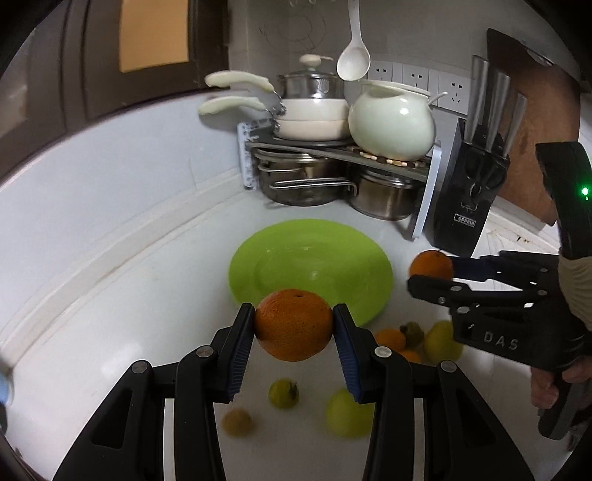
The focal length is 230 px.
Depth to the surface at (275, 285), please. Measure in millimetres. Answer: Estimated at 294 mm.
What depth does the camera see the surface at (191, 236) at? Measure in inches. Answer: The surface at (191, 236) sits about 15.5 in away.
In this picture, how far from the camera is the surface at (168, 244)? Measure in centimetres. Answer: Estimated at 37.6 cm.
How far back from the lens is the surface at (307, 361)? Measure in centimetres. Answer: Close to 21.6 cm.
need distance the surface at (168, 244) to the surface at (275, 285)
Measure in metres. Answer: Somewhere around 0.231 m.
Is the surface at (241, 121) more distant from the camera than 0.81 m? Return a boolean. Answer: false
